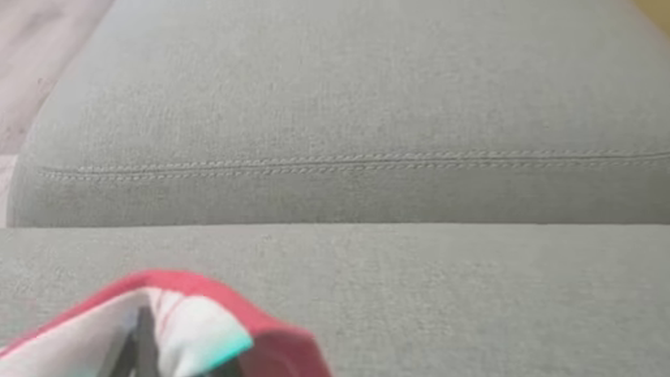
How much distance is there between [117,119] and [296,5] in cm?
21.7

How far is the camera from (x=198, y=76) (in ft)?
1.767

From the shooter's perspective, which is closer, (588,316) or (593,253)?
(588,316)

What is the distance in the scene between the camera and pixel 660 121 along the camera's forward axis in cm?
50.2

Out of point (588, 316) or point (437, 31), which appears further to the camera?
point (437, 31)

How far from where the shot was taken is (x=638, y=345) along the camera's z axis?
0.274 meters

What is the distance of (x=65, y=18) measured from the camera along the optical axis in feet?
5.933

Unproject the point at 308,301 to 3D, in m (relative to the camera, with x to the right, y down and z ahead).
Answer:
(-0.011, 0.050, 0.285)

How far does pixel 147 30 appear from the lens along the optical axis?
0.626 m

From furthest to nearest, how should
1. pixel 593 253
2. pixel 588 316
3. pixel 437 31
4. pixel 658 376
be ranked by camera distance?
1. pixel 437 31
2. pixel 593 253
3. pixel 588 316
4. pixel 658 376

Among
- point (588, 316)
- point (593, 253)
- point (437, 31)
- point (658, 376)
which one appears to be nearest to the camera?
point (658, 376)

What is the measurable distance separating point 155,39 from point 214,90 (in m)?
0.126

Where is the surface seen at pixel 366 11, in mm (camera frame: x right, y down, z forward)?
(23, -154, 615)

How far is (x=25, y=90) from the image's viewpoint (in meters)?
1.407

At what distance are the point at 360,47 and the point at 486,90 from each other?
107 mm

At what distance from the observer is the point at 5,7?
193.4cm

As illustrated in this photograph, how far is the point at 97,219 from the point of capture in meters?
0.468

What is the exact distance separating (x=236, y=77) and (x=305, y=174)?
11.5 centimetres

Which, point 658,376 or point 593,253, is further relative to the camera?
point 593,253

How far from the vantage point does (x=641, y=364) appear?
264 mm

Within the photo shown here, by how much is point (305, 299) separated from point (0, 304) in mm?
146

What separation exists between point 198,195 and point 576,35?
32.7 centimetres

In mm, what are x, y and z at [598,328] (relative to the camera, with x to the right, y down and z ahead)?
(101, 56, 281)
